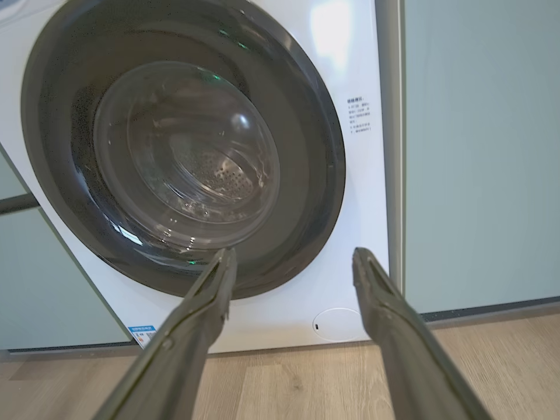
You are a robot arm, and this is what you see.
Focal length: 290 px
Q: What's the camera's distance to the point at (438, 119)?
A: 0.420 metres or so.
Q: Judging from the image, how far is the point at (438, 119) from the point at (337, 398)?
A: Close to 0.552 metres.
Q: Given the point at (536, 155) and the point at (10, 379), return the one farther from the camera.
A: Probably the point at (10, 379).
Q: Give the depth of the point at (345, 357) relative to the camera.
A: 0.644 metres or so.
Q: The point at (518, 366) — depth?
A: Roughly 0.539 metres.
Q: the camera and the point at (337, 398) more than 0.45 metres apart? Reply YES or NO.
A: YES
